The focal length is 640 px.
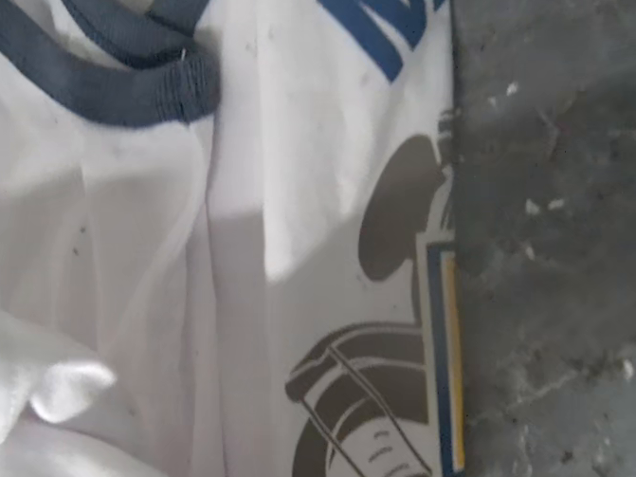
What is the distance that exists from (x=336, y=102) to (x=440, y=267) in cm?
4.6

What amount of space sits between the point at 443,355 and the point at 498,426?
0.023 metres

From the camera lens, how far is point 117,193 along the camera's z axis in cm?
21.5

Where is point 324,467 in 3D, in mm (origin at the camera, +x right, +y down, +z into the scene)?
(1, 56, 157)

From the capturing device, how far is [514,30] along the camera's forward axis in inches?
6.45

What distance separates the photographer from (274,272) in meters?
0.166

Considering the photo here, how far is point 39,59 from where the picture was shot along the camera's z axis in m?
0.234

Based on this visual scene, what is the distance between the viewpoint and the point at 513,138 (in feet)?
0.534

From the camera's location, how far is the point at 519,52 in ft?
0.535

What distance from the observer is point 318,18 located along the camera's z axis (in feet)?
0.539

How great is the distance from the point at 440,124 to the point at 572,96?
0.031 m

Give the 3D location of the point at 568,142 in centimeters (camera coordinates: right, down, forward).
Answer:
(5.8, -2.0, 15.6)

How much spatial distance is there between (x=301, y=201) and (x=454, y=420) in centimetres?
6.5

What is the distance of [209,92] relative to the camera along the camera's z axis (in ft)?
0.651

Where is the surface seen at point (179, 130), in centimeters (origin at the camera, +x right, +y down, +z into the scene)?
(-4.3, -2.9, 20.3)

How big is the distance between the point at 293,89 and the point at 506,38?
0.053 m

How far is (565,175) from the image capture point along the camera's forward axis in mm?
156
